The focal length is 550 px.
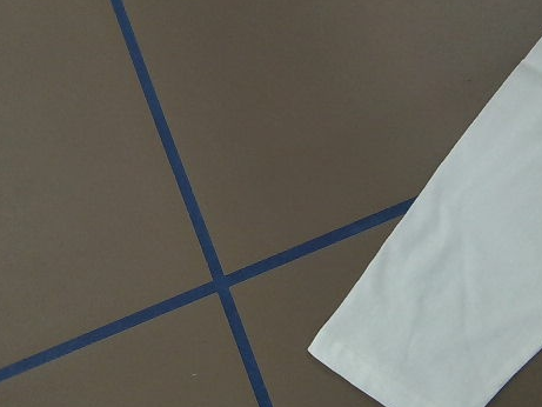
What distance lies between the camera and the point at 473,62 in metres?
0.466

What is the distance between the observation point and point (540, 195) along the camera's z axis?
0.429 m

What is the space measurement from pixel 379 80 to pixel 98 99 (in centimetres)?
25.2

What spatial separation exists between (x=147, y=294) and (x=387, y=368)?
0.668 feet

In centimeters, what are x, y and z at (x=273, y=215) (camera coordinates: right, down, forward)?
(0.2, 1.0, 45.7)

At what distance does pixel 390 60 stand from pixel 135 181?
24.5 centimetres

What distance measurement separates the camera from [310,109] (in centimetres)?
47.6

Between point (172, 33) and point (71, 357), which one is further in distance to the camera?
point (172, 33)

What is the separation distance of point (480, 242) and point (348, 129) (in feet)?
0.468

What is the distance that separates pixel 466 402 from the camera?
0.398 metres

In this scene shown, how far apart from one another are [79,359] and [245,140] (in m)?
0.229

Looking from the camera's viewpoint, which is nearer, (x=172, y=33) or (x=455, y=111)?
(x=455, y=111)

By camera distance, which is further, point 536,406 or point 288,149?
point 288,149

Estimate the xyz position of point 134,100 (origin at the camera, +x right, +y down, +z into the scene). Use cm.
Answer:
(-12.2, -9.2, 50.2)

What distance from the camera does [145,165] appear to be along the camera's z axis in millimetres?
485

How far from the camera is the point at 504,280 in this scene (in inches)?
16.40

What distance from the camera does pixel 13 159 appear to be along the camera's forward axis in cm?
50.5

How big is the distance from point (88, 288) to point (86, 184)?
0.092 metres

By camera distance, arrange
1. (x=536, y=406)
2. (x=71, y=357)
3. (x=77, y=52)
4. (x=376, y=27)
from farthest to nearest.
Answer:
(x=77, y=52), (x=376, y=27), (x=71, y=357), (x=536, y=406)

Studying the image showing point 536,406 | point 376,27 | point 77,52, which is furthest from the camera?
point 77,52

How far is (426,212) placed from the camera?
43.9 cm

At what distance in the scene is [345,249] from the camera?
44.2cm

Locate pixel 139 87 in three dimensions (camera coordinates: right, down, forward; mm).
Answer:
(-118, -104, 505)
